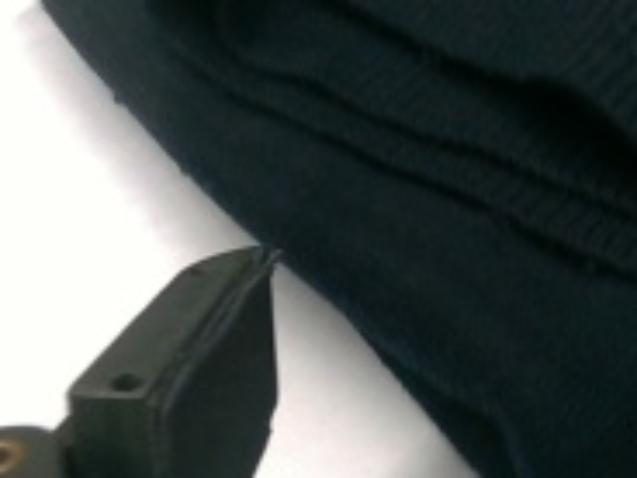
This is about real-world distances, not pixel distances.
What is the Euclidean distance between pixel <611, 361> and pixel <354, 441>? 5.2 centimeters
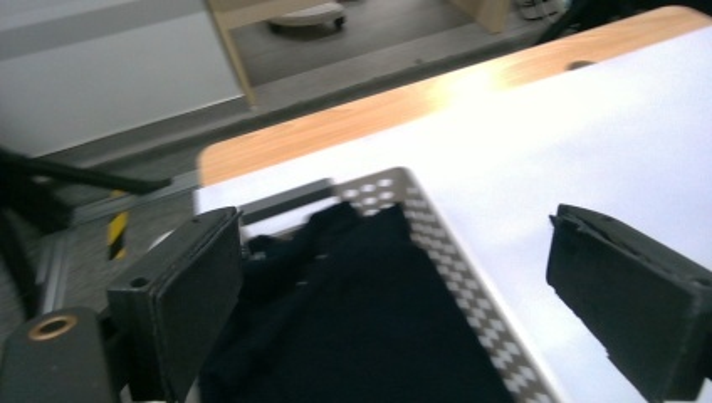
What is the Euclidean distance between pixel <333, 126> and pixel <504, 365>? 35.4 centimeters
